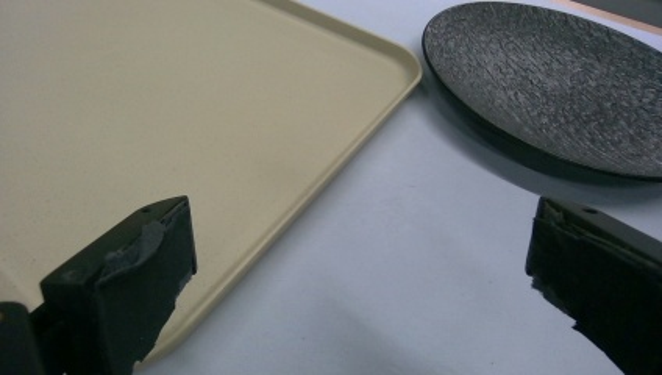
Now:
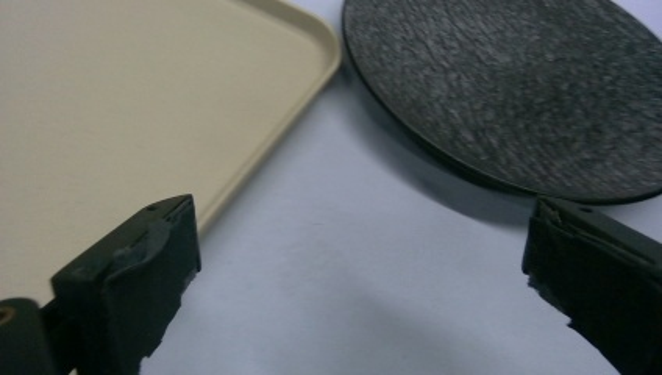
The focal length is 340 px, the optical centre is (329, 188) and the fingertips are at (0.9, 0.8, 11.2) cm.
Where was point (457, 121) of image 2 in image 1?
[517, 121]
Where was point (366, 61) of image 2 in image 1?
[444, 75]
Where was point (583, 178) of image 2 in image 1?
[630, 164]
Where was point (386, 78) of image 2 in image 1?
[460, 88]
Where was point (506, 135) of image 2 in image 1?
[560, 134]
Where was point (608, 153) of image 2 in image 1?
[651, 151]
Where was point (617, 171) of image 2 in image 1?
[659, 161]
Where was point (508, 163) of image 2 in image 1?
[564, 150]
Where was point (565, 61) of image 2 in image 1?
[606, 87]
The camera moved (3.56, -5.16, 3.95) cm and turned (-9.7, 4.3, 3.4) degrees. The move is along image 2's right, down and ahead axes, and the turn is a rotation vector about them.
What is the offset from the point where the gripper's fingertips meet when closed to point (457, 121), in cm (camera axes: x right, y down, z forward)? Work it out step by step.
In image 1: (517, 121)
Lens distortion: small
With the camera's turn undone = (517, 121) rotated by (9.7, -4.3, -3.4) degrees = (487, 52)
Parallax in y = 52 - 121 = -69 px
Pixels from centre = 52 - 188 = -136 px
Depth = (focal length * move down - pixels from centre * move ahead) / parallax = (340 * (-5.16) - (-136) * 3.95) / (-69) = (-1754.4 - (-537.2)) / (-69) = -1217.2 / (-69) = 17.6 cm
Right of the camera = (x - centre x) * depth / focal length = (457 - 329) * 17.6 / 340 = 6.6 cm
Down from the camera = (y - centre y) * depth / focal length = (121 - 188) * 17.6 / 340 = -3.5 cm
Offset = (right, down, depth) - fingertips = (6.6, -3.5, 17.6) - (0.9, 0.8, 11.2) = (5.7, -4.3, 6.4) cm
Between the fingers? no
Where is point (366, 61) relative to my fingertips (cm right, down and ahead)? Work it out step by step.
In image 1: (444, 75)
Lens distortion: small
With the camera's turn undone = (444, 75) rotated by (9.7, -4.3, -3.4) degrees = (415, 4)
Parallax in y = 4 - 61 = -57 px
Pixels from centre = 4 - 188 = -184 px
Depth = (focal length * move down - pixels from centre * move ahead) / parallax = (340 * (-5.16) - (-184) * 3.95) / (-57) = (-1754.4 - (-726.8)) / (-57) = -1027.6 / (-57) = 18.0 cm
Right of the camera = (x - centre x) * depth / focal length = (366 - 329) * 18.0 / 340 = 2.0 cm
Down from the camera = (y - centre y) * depth / focal length = (61 - 188) * 18.0 / 340 = -6.7 cm
Offset = (right, down, depth) - fingertips = (2.0, -6.7, 18.0) - (0.9, 0.8, 11.2) = (1.1, -7.5, 6.8) cm
Between the fingers? no
